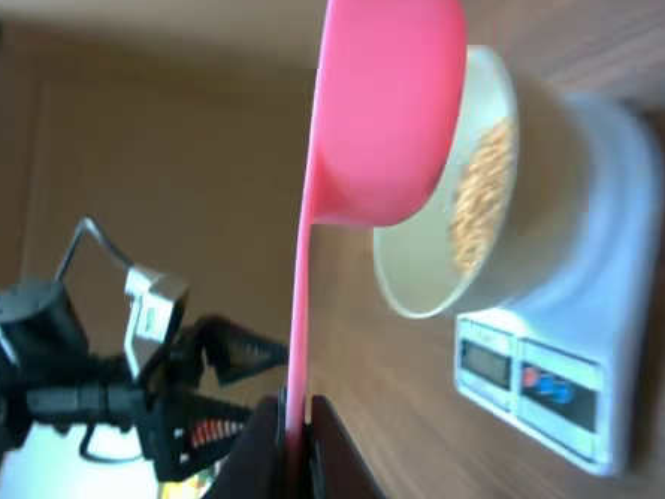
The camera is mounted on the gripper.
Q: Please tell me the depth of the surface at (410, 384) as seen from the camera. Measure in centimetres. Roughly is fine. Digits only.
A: 52
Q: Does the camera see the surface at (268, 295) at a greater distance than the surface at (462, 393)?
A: Yes.
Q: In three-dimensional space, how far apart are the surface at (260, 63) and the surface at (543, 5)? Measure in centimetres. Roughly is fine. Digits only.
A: 76
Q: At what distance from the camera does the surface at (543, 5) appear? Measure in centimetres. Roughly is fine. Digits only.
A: 39
